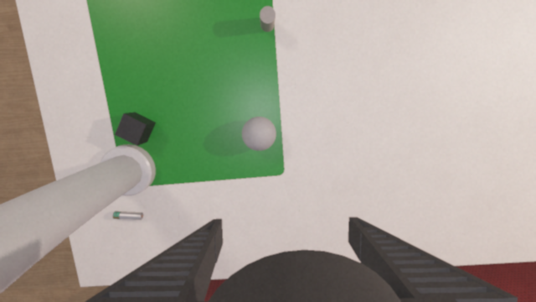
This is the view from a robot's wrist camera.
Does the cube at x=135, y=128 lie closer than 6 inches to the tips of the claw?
No.
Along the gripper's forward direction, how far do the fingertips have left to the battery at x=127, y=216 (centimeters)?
30.2 centimeters.
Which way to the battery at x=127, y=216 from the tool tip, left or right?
Left.
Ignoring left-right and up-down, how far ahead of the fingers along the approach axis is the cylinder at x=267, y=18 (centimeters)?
25.8 centimeters.
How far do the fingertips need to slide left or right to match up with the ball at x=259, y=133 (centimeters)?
2.3 centimeters to the left.
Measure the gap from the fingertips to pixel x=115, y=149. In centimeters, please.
39.6 centimeters.
